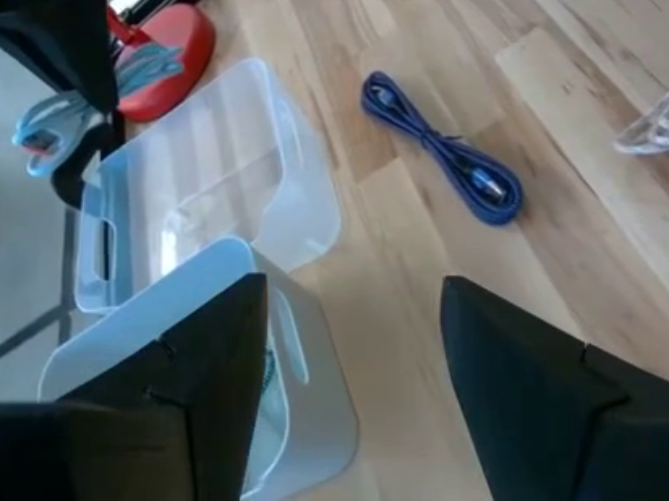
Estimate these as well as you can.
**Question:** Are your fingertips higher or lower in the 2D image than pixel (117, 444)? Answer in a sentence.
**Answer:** In the 2D image, the fingertips appear higher than pixel (117, 444).

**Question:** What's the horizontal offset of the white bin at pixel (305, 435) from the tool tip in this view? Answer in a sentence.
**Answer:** The left/right displacement of the white bin at pixel (305, 435) relative to the tool tip is 0.7 inches to the left.

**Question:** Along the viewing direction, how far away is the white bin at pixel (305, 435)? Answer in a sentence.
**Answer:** Looking through the camera, the white bin at pixel (305, 435) is about 10.0 inches away.

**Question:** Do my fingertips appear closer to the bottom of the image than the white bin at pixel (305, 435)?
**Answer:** No.

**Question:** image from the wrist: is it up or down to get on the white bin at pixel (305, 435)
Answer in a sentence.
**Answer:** From the wrist cam's viewpoint, getting the tool on the white bin at pixel (305, 435) means going down.

